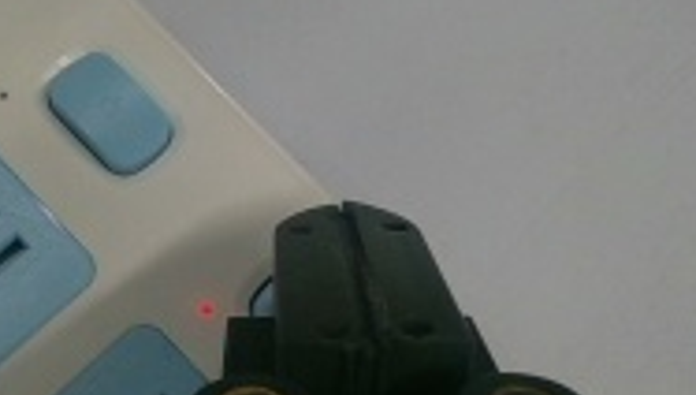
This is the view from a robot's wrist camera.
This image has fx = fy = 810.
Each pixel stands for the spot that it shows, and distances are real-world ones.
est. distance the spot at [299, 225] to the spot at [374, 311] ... 3 cm
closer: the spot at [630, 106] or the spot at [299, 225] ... The spot at [299, 225]
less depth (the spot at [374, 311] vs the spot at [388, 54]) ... The spot at [374, 311]
